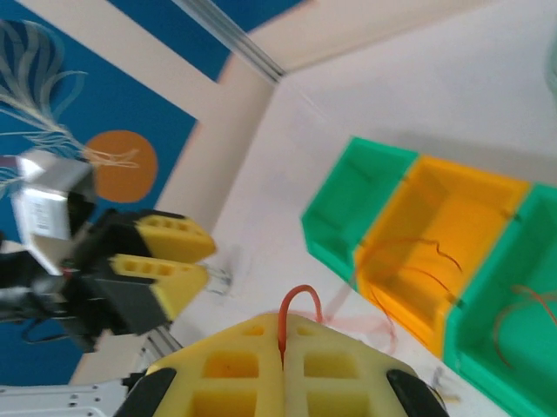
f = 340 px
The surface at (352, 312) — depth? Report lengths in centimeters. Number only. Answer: 46.0
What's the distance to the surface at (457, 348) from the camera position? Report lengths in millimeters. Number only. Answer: 306
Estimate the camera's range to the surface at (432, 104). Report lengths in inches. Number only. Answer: 20.1
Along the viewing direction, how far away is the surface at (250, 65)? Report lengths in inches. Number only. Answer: 36.4
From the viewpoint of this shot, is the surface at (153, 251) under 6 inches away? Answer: no
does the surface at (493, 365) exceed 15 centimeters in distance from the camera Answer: yes
